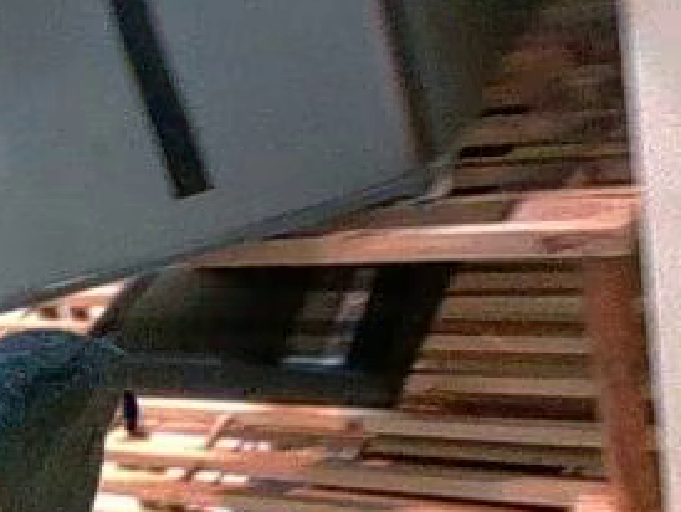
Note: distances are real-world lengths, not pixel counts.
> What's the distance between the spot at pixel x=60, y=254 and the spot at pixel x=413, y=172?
0.174 m
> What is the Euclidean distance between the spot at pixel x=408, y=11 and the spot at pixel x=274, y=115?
0.069 m
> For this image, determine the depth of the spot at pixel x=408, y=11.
0.396 m
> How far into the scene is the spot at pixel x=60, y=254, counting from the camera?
0.476 m
